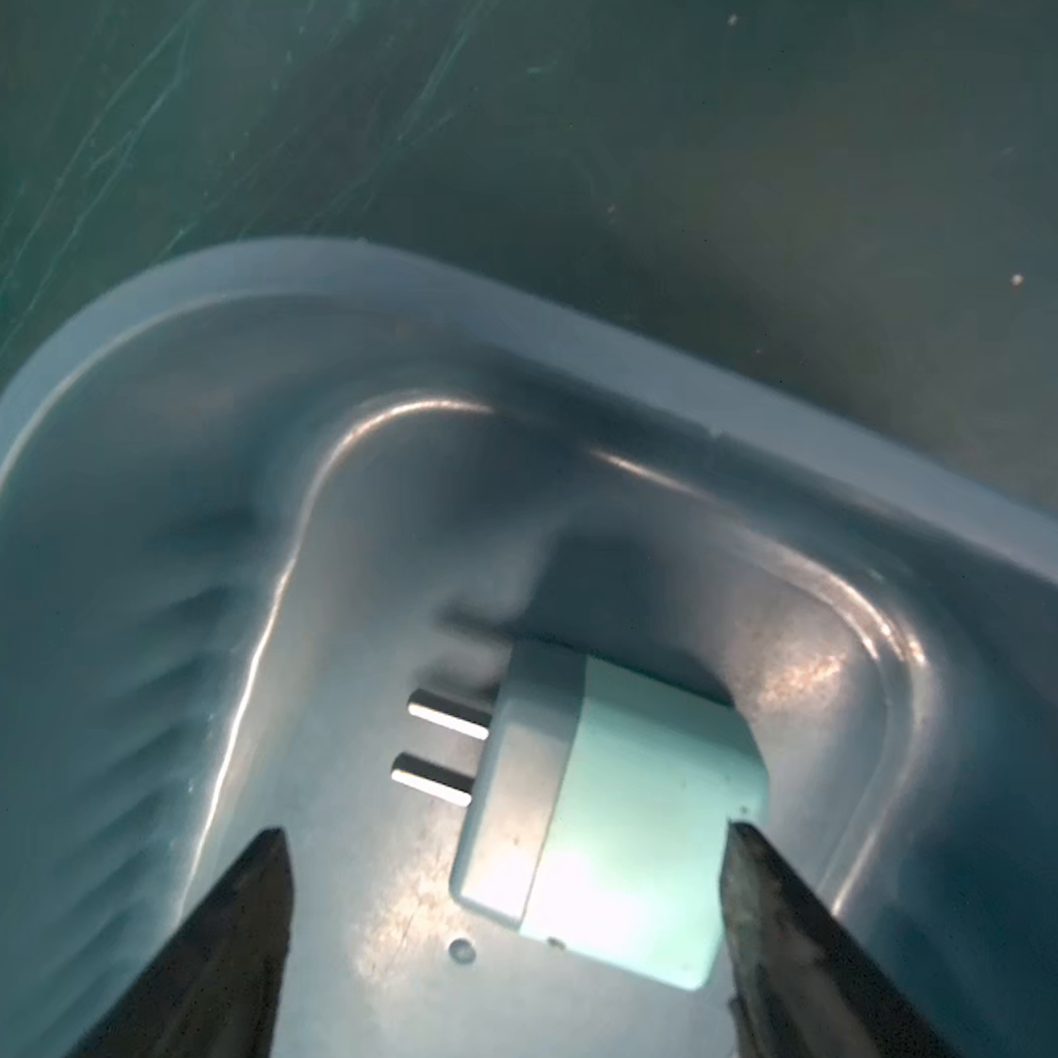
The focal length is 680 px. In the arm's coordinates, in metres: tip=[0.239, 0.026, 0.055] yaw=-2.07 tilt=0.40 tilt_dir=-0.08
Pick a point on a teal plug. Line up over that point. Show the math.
Teal plug: at (617, 781)
Where the gripper would land: (543, 803)
Error right in the picture ≈ 0.012 m
Error up in the picture ≈ 0.004 m
Picture right, in the arm's axes = (cos(yaw), sin(yaw)) = (cos(-2.07), sin(-2.07)) = (-0.479, -0.878)
Picture up, in the arm's axes = (-sin(yaw), cos(yaw)) = (0.878, -0.479)
Move = error right × picture right + error up × picture up = 0.012 × (-0.479, -0.878) + 0.004 × (0.878, -0.479) = (-0.002, -0.012) m
Goal = tip + move = (0.239, 0.026) + (-0.002, -0.012) = (0.237, 0.014) m
Distance to move = √((-0.002)² + (-0.012)²) = 0.012 m
Lined up before moving (within 0.02 m)? 0.012 < 0.02, so yes
